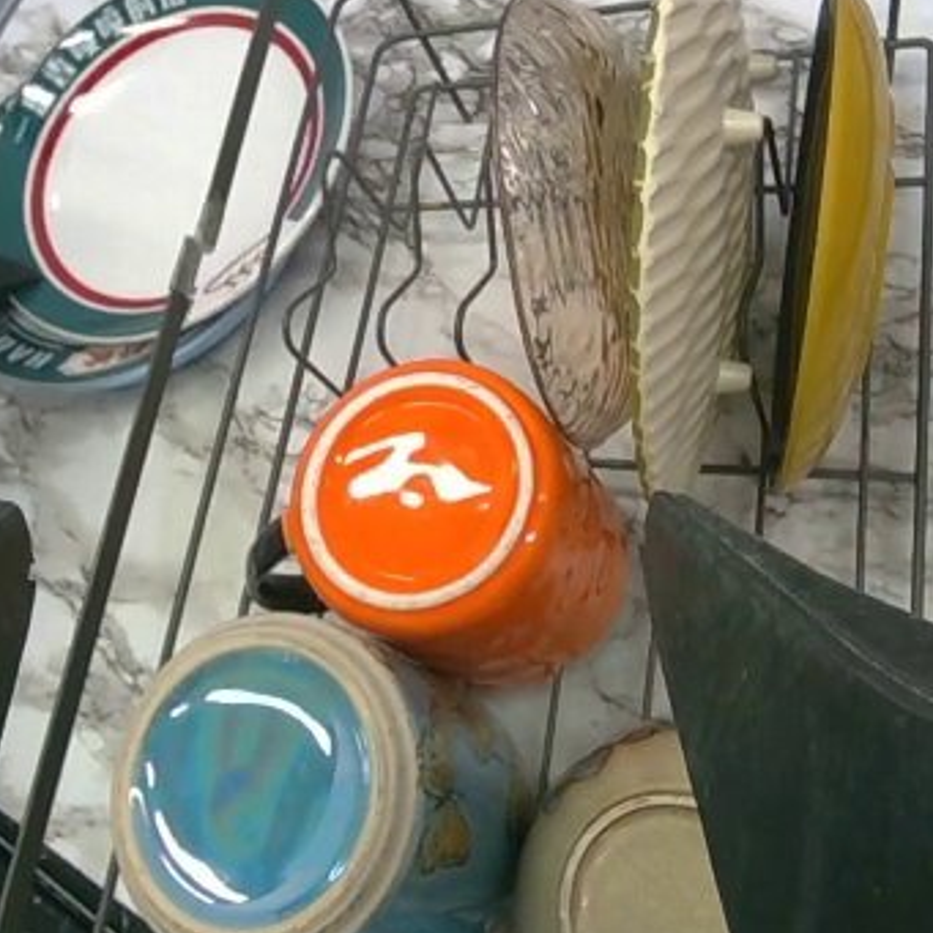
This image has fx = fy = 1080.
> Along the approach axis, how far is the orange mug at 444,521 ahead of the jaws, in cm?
8.0
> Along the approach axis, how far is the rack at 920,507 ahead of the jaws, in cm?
10.5
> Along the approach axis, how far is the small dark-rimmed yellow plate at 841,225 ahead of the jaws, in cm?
10.8
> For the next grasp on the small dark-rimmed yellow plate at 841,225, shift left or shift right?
right
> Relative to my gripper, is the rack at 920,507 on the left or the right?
right
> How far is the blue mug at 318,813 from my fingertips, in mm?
125
